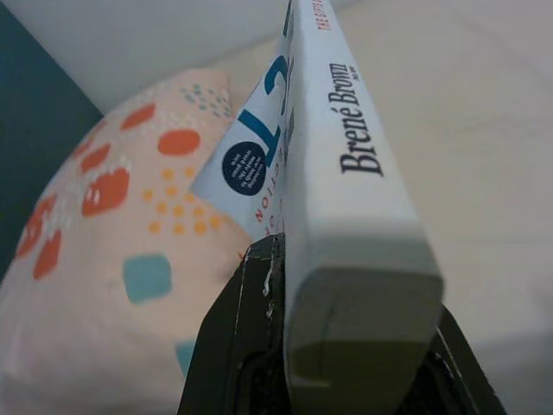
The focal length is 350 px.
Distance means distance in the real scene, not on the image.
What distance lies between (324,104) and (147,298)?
0.294 meters

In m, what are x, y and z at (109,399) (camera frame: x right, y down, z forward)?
(-0.154, 0.177, 0.323)

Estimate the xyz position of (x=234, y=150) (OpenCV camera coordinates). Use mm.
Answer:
(-20, -27, 166)

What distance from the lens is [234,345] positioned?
0.200 ft

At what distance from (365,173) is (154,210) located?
347 millimetres

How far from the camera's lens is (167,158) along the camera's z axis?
0.437m

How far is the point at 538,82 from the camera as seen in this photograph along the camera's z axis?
49.8cm

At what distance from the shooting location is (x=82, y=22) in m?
0.826

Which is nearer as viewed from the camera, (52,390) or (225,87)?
(52,390)

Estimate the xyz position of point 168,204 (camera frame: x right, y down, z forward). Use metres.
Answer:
(-0.118, -0.004, 0.384)

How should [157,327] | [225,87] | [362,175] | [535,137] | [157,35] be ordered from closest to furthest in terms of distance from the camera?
1. [362,175]
2. [157,327]
3. [535,137]
4. [225,87]
5. [157,35]

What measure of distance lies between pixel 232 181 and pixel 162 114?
0.395 m

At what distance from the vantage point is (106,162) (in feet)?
1.458

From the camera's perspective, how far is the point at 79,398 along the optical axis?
32.8cm

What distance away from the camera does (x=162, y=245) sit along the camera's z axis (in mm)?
349

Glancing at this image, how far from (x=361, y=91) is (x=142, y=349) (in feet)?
0.985

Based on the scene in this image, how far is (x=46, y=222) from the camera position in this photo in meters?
0.413

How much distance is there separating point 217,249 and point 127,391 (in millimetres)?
149

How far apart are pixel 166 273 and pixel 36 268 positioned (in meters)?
0.156

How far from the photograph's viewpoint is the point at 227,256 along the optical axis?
0.360 meters

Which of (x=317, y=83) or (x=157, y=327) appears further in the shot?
(x=157, y=327)

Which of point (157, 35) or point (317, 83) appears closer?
point (317, 83)

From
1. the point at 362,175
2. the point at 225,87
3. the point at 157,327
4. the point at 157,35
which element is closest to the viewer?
the point at 362,175
